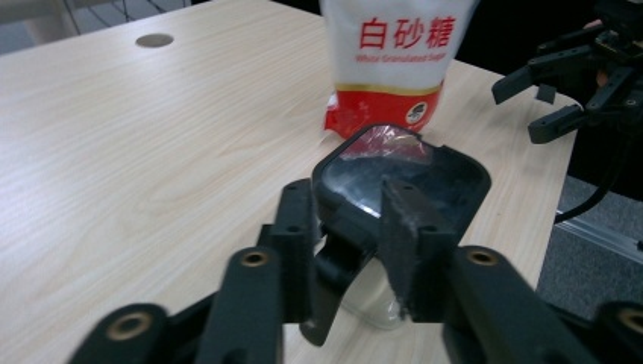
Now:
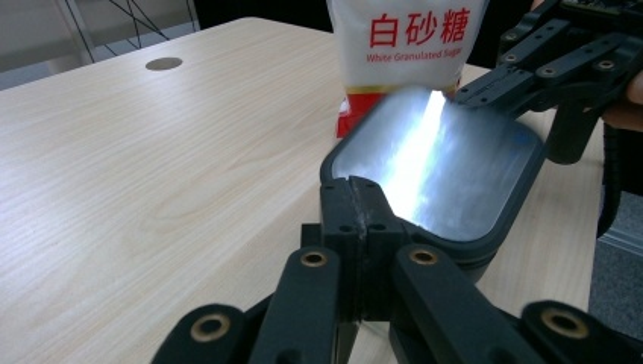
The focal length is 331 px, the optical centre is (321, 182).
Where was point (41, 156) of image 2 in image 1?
[33, 133]
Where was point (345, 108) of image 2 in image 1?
[333, 102]
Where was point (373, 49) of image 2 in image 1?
[363, 50]
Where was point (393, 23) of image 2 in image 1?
[382, 27]
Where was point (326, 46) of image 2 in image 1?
[319, 31]
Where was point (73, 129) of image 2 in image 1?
[64, 106]
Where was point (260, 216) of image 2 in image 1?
[248, 202]
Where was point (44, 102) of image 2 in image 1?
[32, 75]
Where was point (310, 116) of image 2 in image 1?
[299, 104]
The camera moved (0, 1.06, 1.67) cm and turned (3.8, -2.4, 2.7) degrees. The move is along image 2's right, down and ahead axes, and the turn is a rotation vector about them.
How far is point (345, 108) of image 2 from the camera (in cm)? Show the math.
In image 1: (333, 102)
Lens distortion: small
With the camera's turn undone = (333, 102) rotated by (-3.8, 2.4, -2.7) degrees = (343, 124)
Shift in y = 124 − 108 = 16 px
Pixels from centre = 124 − 182 = -58 px
Depth = (focal length × move down − pixels from centre × move ahead) ÷ shift = (331 × 1.06 − (-58) × 1.67) ÷ 16 = (350.86 − (-96.86)) ÷ 16 = 447.72 ÷ 16 = 28.0 cm
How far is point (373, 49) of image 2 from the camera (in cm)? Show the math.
In image 1: (363, 50)
Lens distortion: small
With the camera's turn undone = (363, 50) rotated by (-3.8, 2.4, -2.7) degrees = (370, 72)
Shift in y = 72 − 49 = 23 px
Pixels from centre = 72 − 182 = -110 px
Depth = (focal length × move down − pixels from centre × move ahead) ÷ shift = (331 × 1.06 − (-110) × 1.67) ÷ 23 = (350.86 − (-183.7)) ÷ 23 = 534.56 ÷ 23 = 23.2 cm
